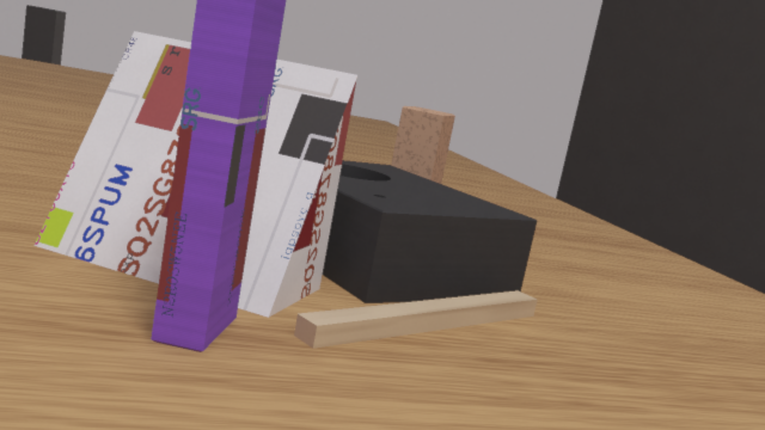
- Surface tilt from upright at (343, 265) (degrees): 0
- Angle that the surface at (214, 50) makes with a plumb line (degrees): 0
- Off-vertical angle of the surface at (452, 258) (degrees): 0
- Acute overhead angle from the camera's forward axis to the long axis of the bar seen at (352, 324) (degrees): 46
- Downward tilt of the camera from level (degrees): 11
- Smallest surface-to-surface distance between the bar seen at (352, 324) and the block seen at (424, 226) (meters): 0.008
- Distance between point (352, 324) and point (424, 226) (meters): 0.054
